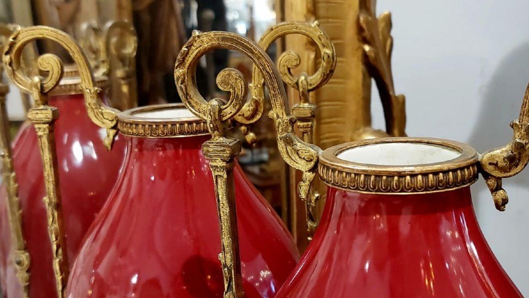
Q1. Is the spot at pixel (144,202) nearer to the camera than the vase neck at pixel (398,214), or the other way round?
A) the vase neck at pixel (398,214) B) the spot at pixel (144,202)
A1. A)

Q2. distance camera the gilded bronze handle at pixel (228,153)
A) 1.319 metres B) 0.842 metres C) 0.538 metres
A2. C)

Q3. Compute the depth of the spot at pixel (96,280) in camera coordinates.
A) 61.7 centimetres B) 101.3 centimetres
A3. A)

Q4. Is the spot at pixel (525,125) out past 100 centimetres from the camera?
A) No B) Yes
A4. A)

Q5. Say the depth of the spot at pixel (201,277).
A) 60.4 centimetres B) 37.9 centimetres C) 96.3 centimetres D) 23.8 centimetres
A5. A)

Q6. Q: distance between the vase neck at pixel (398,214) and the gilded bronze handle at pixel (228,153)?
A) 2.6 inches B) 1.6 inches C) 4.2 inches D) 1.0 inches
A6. C)

